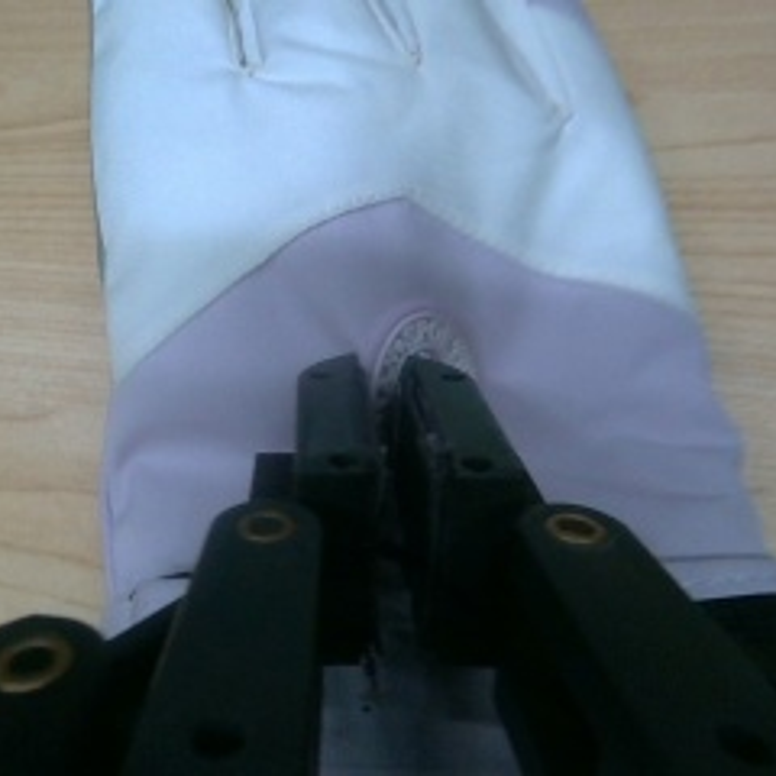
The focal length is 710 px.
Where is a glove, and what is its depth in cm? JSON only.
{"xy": [379, 198], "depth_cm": 9.5}
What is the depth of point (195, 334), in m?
0.098
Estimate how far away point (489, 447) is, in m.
0.075
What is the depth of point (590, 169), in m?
0.104
